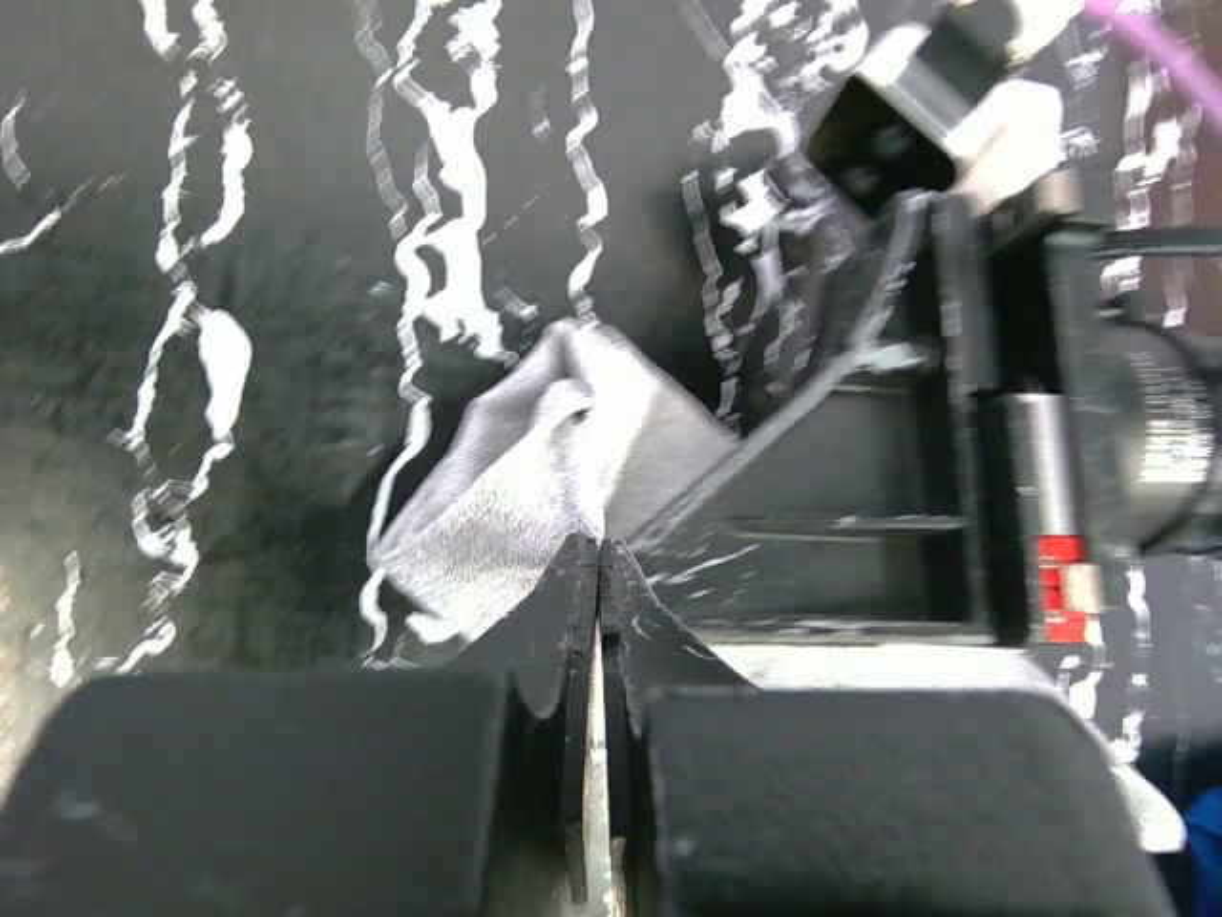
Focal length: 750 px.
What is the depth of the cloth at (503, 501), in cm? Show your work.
Actual size: about 8.6 cm
Opposite edges: (398, 587), (661, 372)
Size in pixels = sqrt((661 - 398)^2 + (587 - 372)^2) = 340 px
Depth = focal length * actual size / size in pixels = 750 * 8.6 / 340 = 19.0 cm
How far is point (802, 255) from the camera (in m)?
0.245
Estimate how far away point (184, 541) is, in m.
0.158
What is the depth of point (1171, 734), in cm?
35.2
